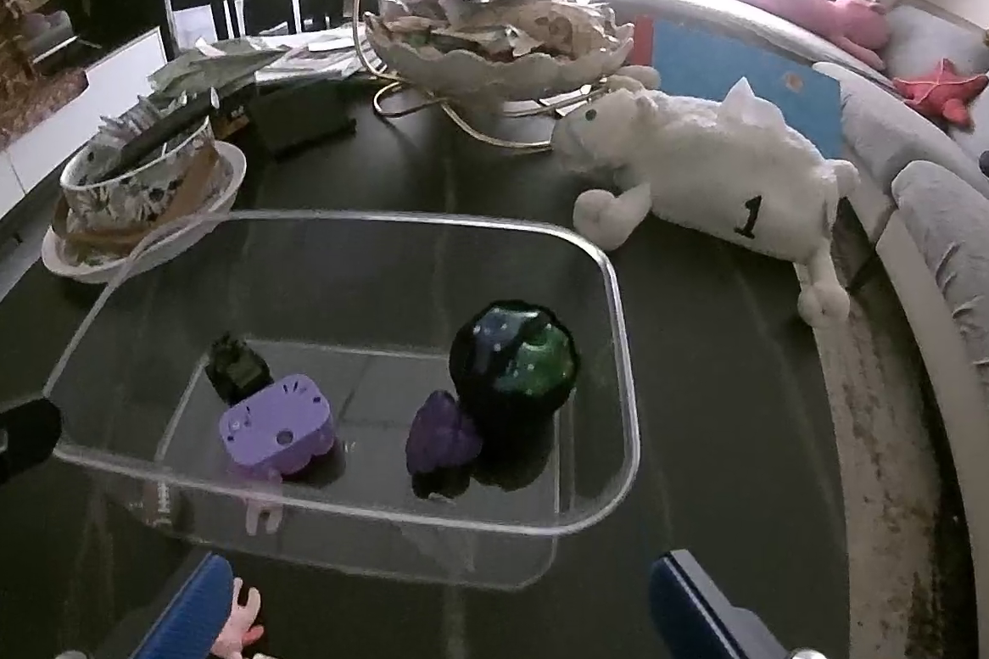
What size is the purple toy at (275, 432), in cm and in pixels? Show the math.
Actual span ≈ 5.6 cm
Edges: (229, 456), (329, 405)
Apparent span = sqrt((329 - 229)^2 + (456 - 405)^2) = 112 px
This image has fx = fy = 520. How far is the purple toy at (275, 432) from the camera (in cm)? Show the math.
Depth = focal length * actual span / apparent span = 520 * 5.6 / 112 = 26.0 cm
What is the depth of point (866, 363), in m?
0.838
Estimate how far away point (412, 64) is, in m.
0.404
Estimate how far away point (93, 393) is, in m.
0.208
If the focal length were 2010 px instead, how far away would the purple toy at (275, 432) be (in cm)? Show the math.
Depth = focal length * actual span / apparent span = 2010 * 5.6 / 112 = 100.5 cm
